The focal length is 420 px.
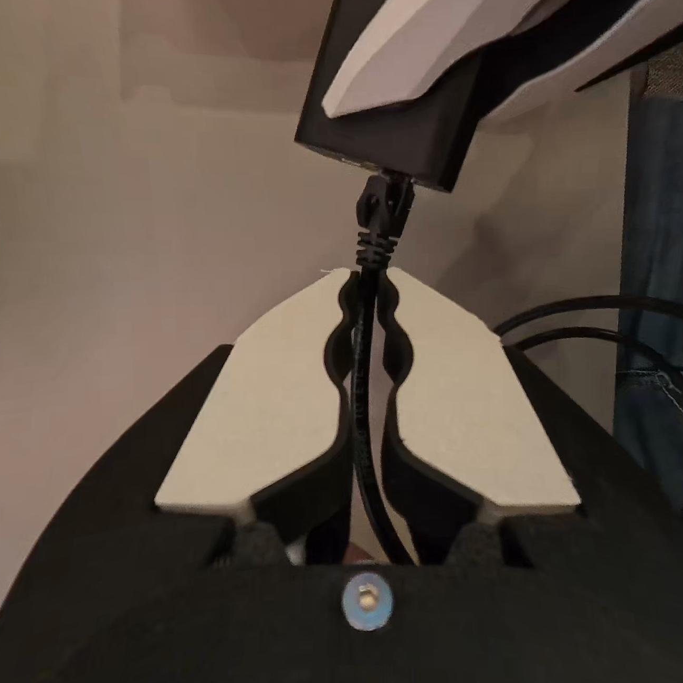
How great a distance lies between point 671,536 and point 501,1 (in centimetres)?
10.4

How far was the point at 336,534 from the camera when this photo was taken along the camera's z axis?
0.325 m

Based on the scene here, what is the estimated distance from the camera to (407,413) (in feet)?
0.256

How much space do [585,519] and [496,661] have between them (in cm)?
2.5

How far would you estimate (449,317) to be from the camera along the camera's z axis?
0.101 m

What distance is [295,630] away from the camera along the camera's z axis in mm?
50

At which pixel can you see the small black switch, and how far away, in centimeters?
(390, 136), 11.1 centimeters

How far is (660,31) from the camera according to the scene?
108mm

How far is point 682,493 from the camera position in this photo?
31.2cm

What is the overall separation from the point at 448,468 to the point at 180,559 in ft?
0.132

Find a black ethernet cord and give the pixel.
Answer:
(364,376)

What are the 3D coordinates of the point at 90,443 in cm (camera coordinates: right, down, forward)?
(-17.8, 7.1, 32.7)

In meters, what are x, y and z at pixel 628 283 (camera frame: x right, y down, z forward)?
(0.230, -0.047, 0.318)

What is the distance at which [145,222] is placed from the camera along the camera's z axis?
30.0 cm

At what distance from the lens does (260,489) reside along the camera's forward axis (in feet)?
0.223
